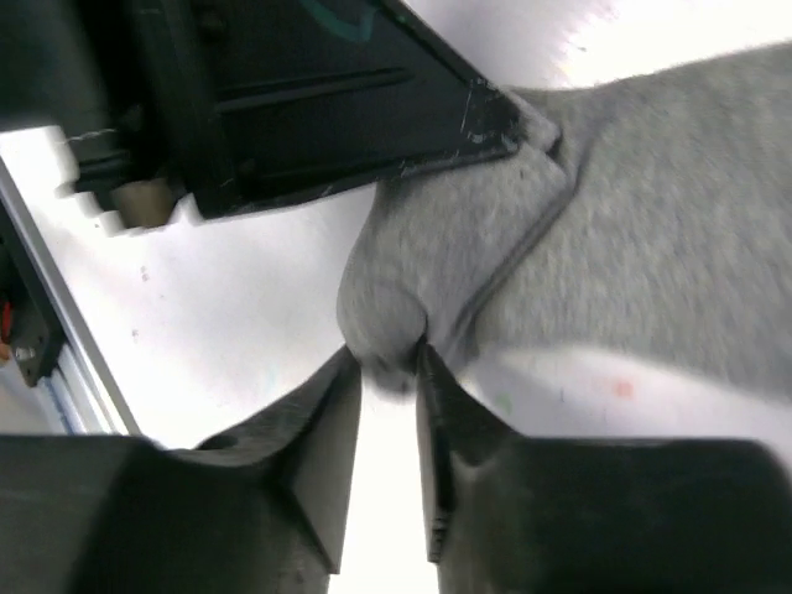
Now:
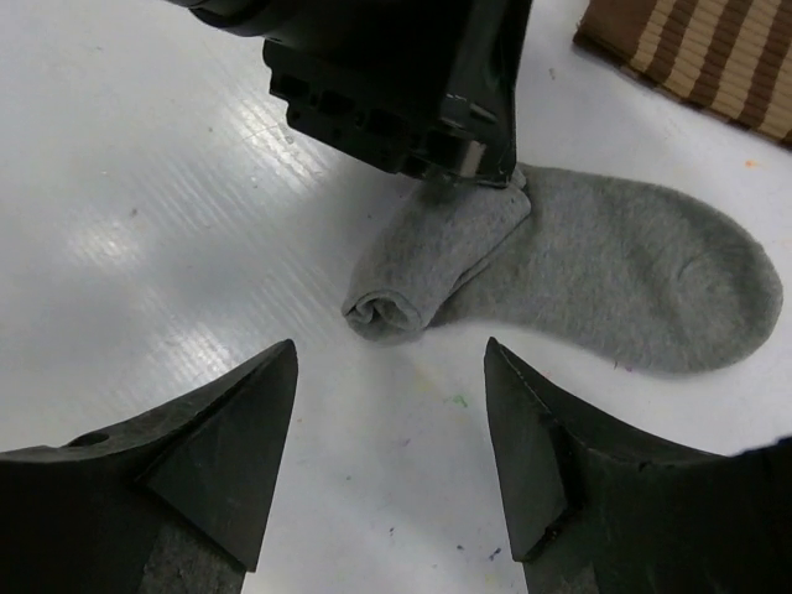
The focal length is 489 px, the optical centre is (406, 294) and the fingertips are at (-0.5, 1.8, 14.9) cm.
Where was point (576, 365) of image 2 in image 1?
[659, 392]
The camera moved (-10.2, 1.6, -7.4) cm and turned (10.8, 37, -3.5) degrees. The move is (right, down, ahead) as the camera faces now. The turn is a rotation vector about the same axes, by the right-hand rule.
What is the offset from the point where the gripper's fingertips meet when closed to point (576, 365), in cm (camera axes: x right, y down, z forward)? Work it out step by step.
Same point in image 1: (659, 392)
Lens distortion: small
Without the rotation = (659, 392) rotated by (-10.8, -37, 3.5) degrees = (317, 486)
Shift in x = 317 - 576 = -259 px
Pixels from centre = 317 - 406 = -89 px
Depth = (focal length * move right - pixels from centre * move ahead) / shift = (489 * (-10.2) - (-89) * (-7.4)) / (-259) = (-4987.8 - 658.6) / (-259) = -5646.4 / (-259) = 21.8 cm
Right of the camera = (x - centre x) * depth / focal length = (576 - 406) * 21.8 / 489 = 7.6 cm
Down from the camera = (y - centre y) * depth / focal length = (365 - 294) * 21.8 / 489 = 3.2 cm
Offset = (right, down, depth) - fingertips = (7.6, 3.2, 21.8) - (-0.5, 1.8, 14.9) = (8.1, 1.4, 6.9) cm
Between the fingers? no
